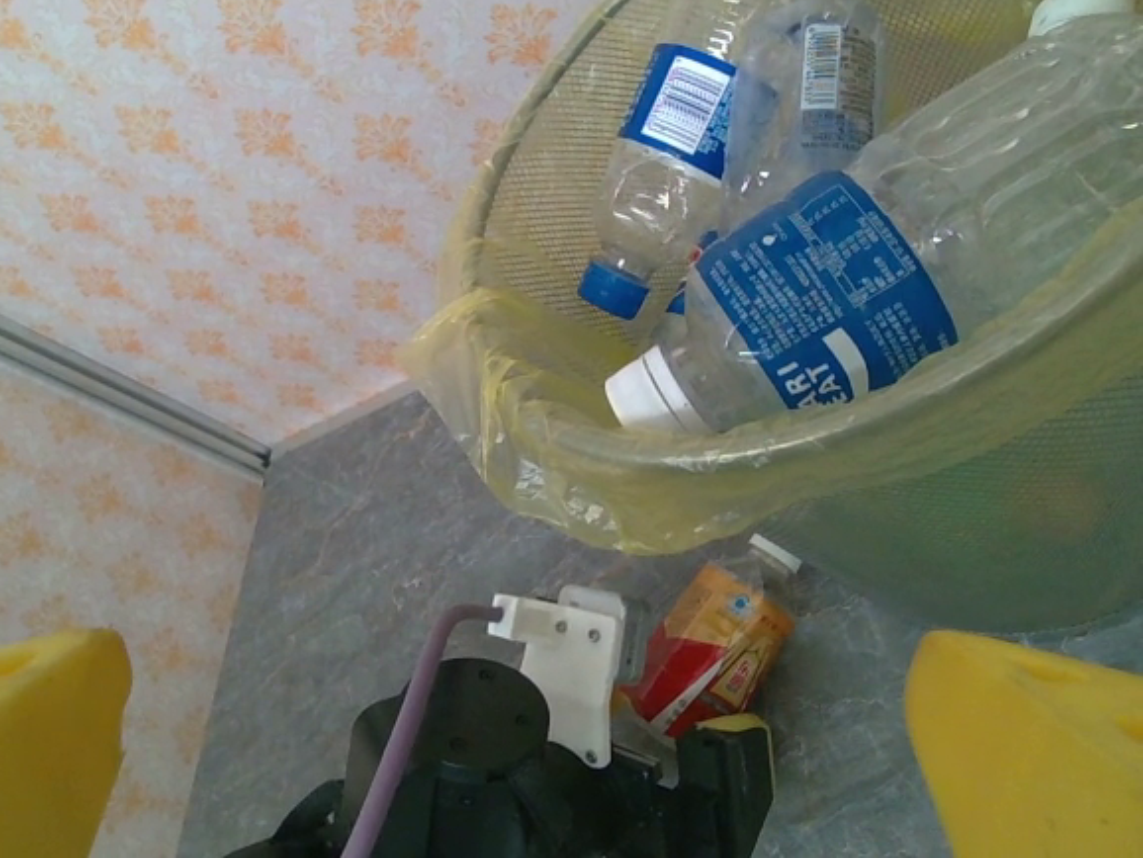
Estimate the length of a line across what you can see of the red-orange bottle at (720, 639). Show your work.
Real size ≈ 6.0 cm
Edges: (673, 609), (768, 670)
Size in the image = √((768 - 673)² + (670 - 609)²) = 113 px
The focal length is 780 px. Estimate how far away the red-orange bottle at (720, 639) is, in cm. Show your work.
Depth = focal length · real size / size in the image = 780 · 6.0 / 113 = 41.4 cm
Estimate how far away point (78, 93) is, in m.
0.593
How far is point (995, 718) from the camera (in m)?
0.079
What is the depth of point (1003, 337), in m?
0.162
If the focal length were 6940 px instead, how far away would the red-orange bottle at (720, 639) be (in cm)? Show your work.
Depth = focal length · real size / size in the image = 6940 · 6.0 / 113 = 368.5 cm
